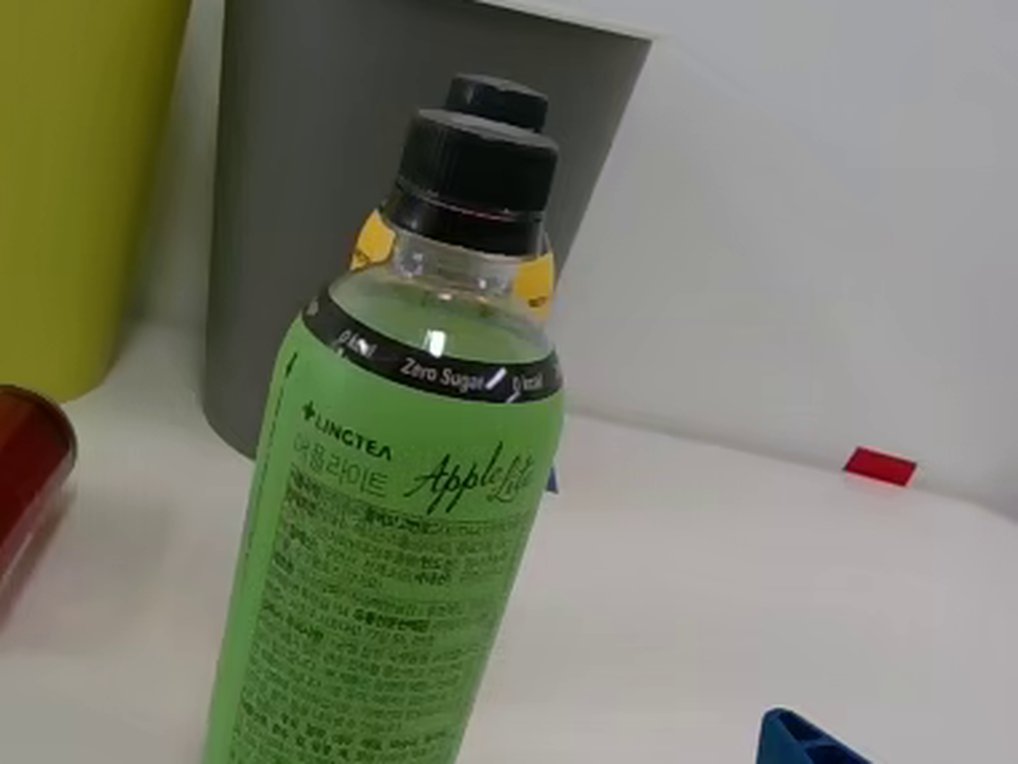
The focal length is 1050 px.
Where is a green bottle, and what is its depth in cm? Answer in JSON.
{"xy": [391, 621], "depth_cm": 21.4}
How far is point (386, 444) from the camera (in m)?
0.198
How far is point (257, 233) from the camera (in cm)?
46.7
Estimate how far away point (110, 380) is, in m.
0.564
